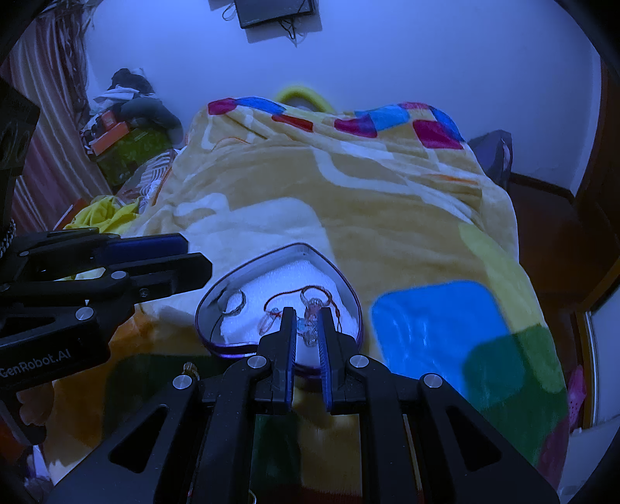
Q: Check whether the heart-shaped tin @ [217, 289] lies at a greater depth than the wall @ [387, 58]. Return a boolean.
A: false
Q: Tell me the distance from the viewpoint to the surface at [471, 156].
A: 15.5 inches
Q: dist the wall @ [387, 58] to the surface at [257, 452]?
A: 54.6 inches
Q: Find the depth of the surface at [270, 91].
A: 44.1 inches
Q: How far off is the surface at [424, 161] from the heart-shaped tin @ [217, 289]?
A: 17.8 inches
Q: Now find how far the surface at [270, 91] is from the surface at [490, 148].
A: 48.1 inches
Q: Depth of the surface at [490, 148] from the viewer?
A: 32.4 inches
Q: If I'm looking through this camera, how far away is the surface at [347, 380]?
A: 2.8 inches
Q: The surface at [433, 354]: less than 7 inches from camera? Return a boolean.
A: true
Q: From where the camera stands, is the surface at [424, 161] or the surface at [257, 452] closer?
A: the surface at [257, 452]
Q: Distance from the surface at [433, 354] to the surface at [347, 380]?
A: 3.5 inches
